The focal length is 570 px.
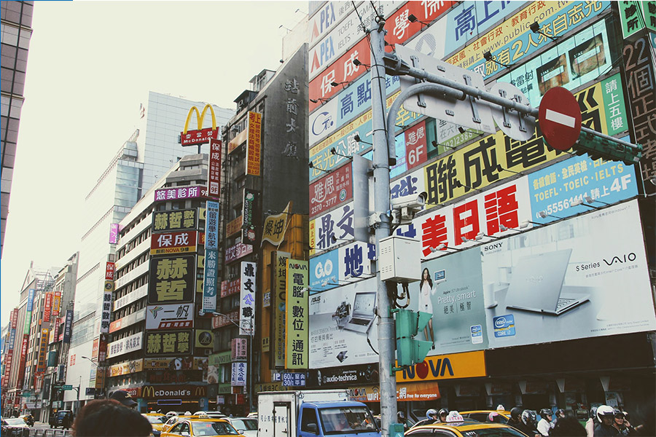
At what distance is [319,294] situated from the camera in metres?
34.8

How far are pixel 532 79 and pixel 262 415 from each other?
52.7 ft

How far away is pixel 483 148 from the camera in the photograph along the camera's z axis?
78.4 feet

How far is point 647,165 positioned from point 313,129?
75.8 ft

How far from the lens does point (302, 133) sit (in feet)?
164

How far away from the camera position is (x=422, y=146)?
1077 inches

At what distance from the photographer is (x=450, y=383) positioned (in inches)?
960

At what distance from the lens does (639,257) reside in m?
17.4

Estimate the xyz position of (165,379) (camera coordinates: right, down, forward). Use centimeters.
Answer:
(-1590, 1569, 5597)

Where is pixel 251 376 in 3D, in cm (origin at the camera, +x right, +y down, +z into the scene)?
(-541, 1121, 4075)

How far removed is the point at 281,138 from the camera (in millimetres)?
48594

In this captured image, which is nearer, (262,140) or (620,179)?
(620,179)

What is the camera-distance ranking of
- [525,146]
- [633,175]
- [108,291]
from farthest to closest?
[108,291]
[525,146]
[633,175]

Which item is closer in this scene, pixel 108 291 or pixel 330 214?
pixel 330 214

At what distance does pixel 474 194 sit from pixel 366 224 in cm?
1646

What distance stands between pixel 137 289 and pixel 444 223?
49.0 meters

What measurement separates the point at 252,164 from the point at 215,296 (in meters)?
11.7

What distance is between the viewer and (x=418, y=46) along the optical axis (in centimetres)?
2908

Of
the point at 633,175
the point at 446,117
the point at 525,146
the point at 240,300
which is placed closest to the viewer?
the point at 446,117

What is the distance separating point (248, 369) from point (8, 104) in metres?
23.0

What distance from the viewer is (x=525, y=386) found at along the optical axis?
70.6 feet

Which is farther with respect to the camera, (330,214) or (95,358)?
(95,358)

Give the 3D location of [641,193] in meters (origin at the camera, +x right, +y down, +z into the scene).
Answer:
(9.66, -0.78, 17.70)
